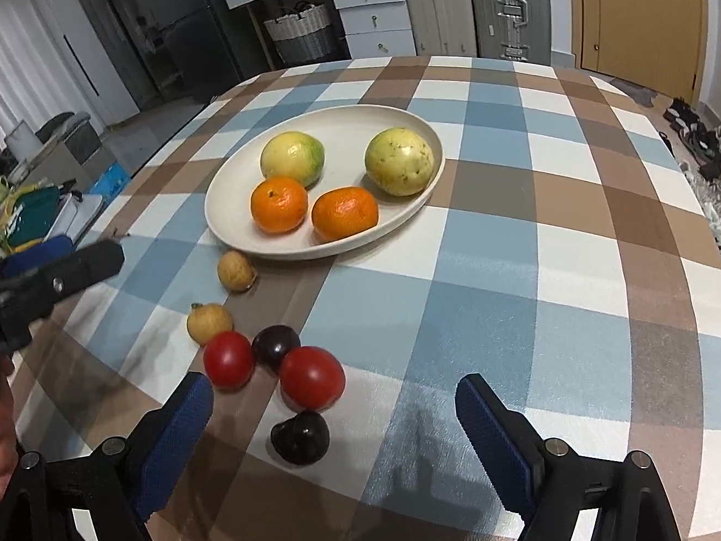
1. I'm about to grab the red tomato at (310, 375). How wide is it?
3.2 centimetres
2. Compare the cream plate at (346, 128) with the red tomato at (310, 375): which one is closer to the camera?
the red tomato
